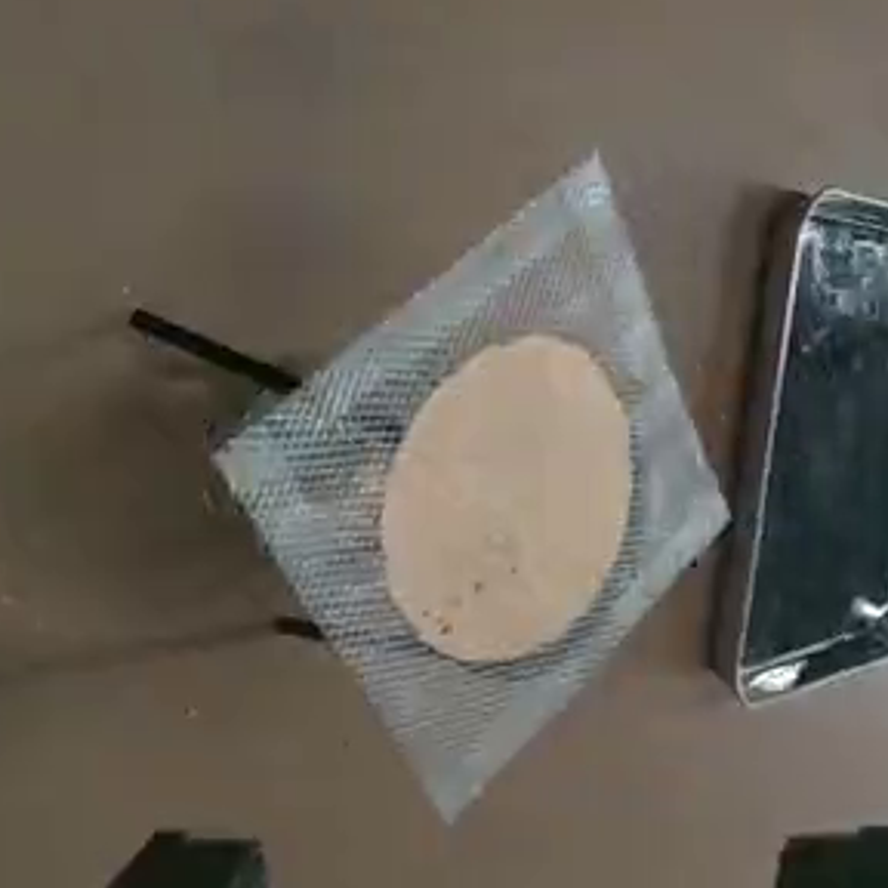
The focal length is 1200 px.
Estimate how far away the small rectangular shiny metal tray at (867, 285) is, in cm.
66.2
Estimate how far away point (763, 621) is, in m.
0.64
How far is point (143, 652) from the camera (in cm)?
37.0
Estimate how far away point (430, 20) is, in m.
0.40
